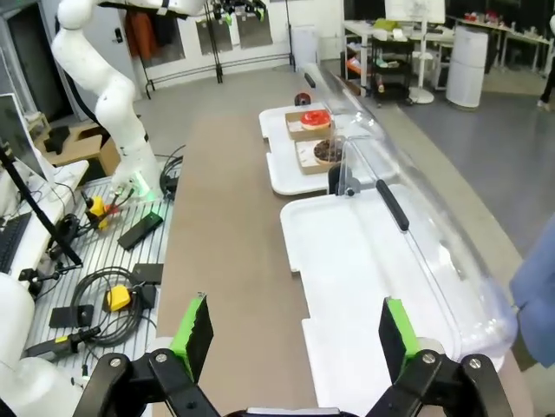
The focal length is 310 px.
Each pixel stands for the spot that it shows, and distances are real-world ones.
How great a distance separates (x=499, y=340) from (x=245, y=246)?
1.604ft

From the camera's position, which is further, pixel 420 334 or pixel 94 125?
pixel 94 125

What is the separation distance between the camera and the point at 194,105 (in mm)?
3445

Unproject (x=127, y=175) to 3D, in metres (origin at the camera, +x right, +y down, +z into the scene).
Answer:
(-0.511, -0.141, 0.977)

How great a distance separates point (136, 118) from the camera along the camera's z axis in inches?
34.81

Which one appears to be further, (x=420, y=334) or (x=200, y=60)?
(x=200, y=60)

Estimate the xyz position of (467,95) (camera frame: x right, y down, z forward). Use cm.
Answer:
(199.8, -127.6, 269.7)

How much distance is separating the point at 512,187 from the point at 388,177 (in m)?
1.959

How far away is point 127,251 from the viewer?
0.865 m

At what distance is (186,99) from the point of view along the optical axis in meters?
3.647

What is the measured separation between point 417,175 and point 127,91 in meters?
0.827

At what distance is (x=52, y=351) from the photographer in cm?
57.7

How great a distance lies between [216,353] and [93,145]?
2.639m

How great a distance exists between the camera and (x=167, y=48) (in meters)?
3.809

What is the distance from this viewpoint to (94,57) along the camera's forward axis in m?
0.731

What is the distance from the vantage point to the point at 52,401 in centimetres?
32.6

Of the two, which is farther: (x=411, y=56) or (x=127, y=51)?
(x=127, y=51)

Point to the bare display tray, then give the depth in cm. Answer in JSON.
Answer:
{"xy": [347, 261], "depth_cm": 57.1}
